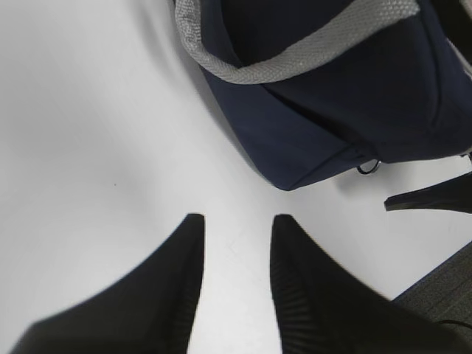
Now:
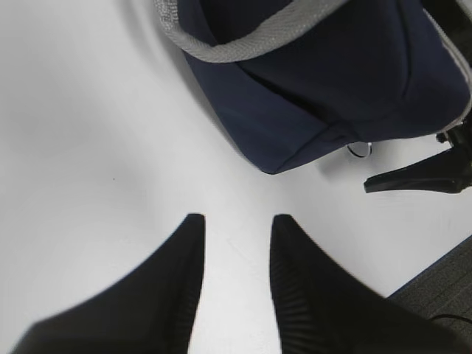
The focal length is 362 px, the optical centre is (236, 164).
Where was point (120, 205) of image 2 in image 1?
[122, 210]
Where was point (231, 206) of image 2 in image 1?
[233, 211]
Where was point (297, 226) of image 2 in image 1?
on the gripper
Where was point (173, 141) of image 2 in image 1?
[175, 147]
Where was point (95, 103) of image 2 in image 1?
[98, 108]
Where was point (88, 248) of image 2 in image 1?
[90, 253]
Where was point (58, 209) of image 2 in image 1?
[60, 213]
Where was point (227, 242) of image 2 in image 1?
[228, 247]
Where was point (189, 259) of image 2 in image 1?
on the gripper
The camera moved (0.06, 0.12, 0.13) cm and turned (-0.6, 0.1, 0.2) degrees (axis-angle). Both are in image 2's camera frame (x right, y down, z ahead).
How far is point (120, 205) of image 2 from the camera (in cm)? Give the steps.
Same point in image 1: (122, 210)
Lens distortion: small
With the camera's turn undone = (122, 210) rotated by (0.6, -0.1, -0.2) degrees = (122, 207)
Parallax in x = 122 - 120 = 2 px, too small to triangulate
Depth by eye ≈ 32.3 cm
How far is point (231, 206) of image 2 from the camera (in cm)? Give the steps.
Same point in image 1: (233, 211)
Lens distortion: small
With the camera's turn undone = (233, 211) rotated by (0.6, -0.1, -0.2) degrees = (233, 207)
Parallax in x = 233 - 231 = 2 px, too small to triangulate
Depth by eye ≈ 34.4 cm
